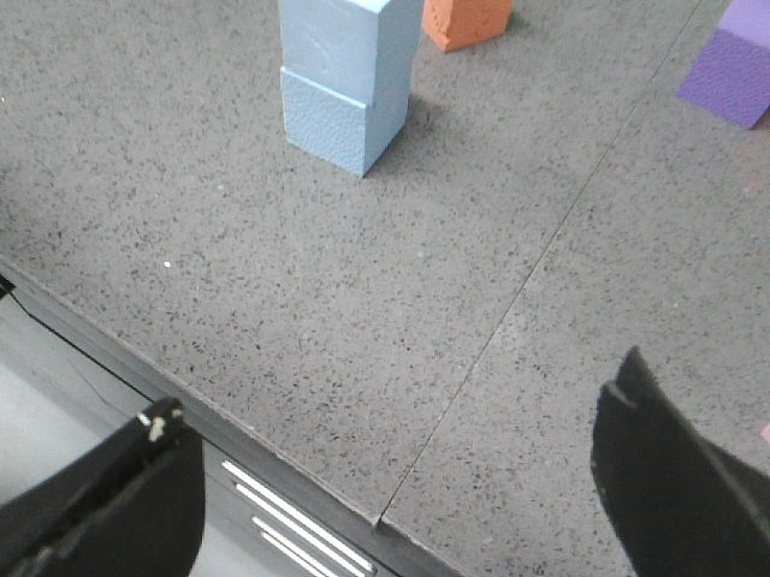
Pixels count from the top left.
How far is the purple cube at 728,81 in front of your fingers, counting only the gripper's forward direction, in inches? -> Around 13.9 in forward.
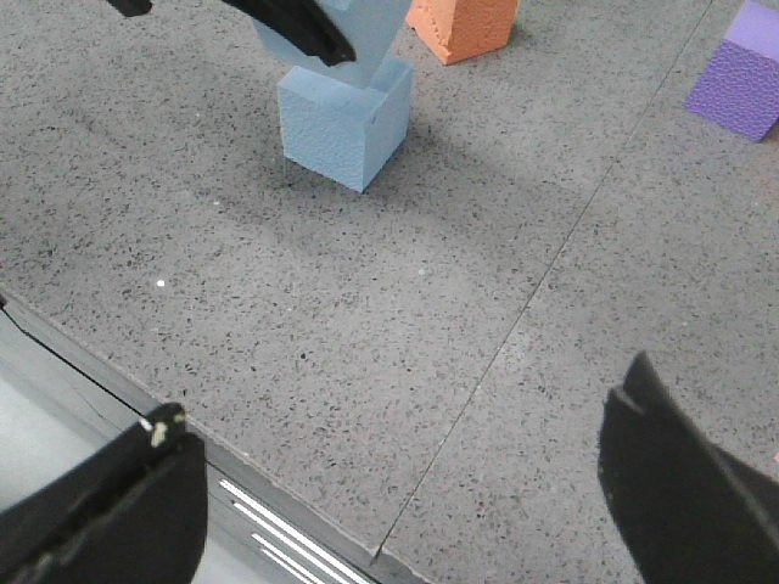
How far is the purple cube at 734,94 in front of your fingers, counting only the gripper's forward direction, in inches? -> Around 13.6 in forward.
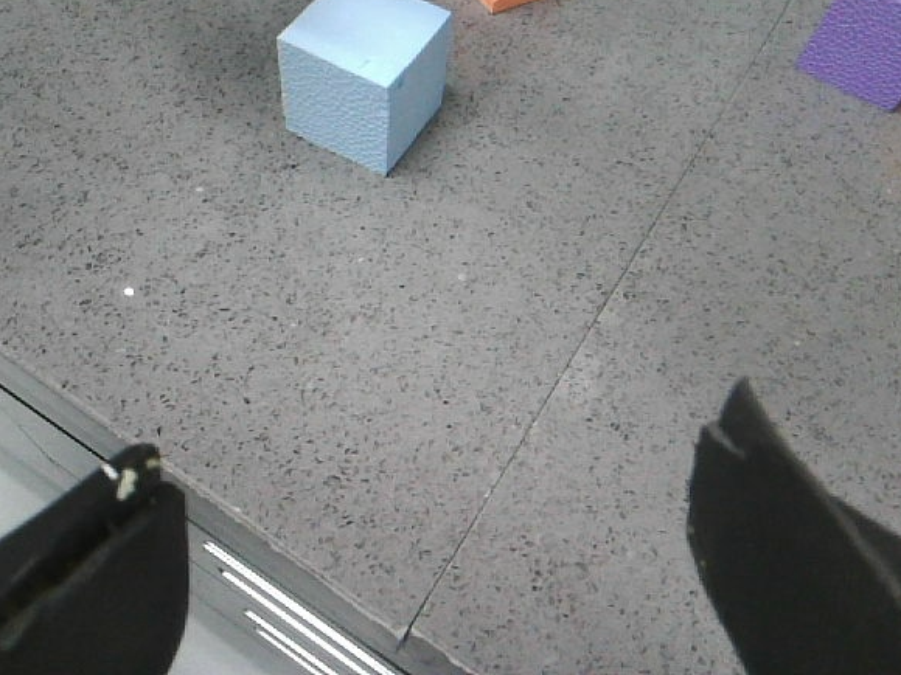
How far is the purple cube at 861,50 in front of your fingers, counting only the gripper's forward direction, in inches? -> Around 13.7 in forward.
